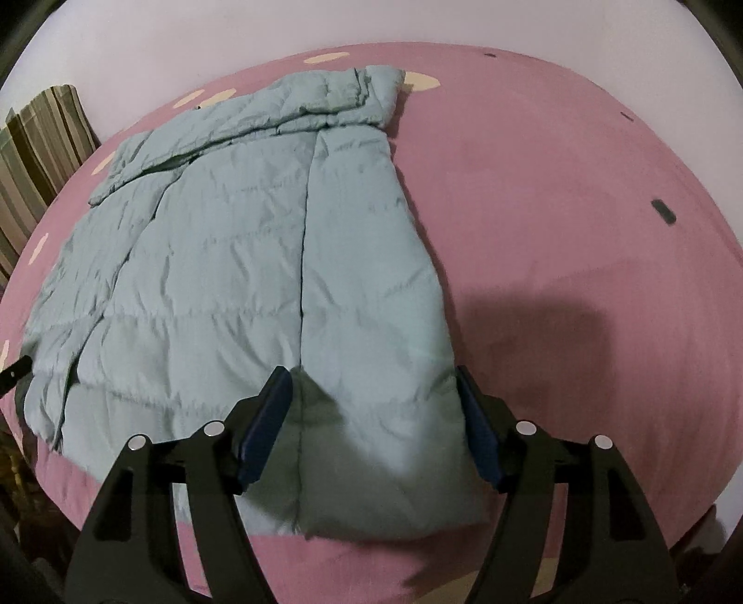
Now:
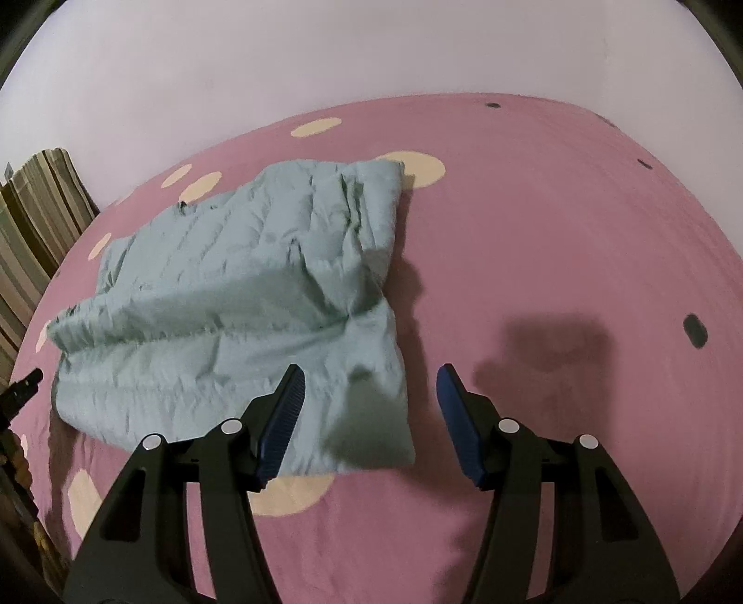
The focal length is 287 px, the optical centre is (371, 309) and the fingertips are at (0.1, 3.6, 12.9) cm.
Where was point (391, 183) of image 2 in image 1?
[394, 77]
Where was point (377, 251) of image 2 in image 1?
[381, 107]
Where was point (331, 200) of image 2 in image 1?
[345, 81]
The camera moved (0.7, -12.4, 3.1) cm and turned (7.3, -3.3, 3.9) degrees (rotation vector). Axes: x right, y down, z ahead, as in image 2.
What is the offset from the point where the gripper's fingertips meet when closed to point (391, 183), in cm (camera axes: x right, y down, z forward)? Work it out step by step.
Same point in image 1: (394, 77)
Lens distortion: too large to triangulate
Estimated depth ≈ 26.9 cm
Right of the camera ≈ 2.0 cm
Down from the camera ≈ -12.7 cm
Offset = (right, down, depth) - fingertips = (2.0, -12.7, 26.9) - (0.1, 3.6, 12.9) = (1.9, -16.3, 14.0) cm
Between the fingers? no
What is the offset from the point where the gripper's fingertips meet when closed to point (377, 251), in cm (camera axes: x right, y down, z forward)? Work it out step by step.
Same point in image 1: (381, 107)
Lens distortion: too large to triangulate
Estimated depth ≈ 22.2 cm
Right of the camera = (x - centre x) · depth / focal length = (377 - 371) · 22.2 / 287 = 0.5 cm
Down from the camera = (y - centre y) · depth / focal length = (251 - 309) · 22.2 / 287 = -4.5 cm
Offset = (right, down, depth) - fingertips = (0.5, -4.5, 22.2) - (0.1, 3.6, 12.9) = (0.4, -8.1, 9.3) cm
Between the fingers? no
